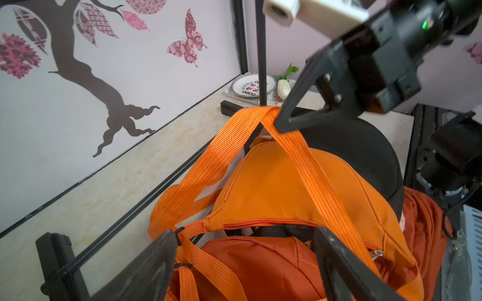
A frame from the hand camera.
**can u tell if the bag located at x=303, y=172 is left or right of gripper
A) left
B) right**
B) right

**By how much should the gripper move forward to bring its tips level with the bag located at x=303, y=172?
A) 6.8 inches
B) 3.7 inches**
B) 3.7 inches

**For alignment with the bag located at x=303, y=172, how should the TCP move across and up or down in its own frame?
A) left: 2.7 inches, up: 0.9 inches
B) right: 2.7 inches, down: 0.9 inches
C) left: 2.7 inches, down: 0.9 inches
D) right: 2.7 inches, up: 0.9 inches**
B) right: 2.7 inches, down: 0.9 inches

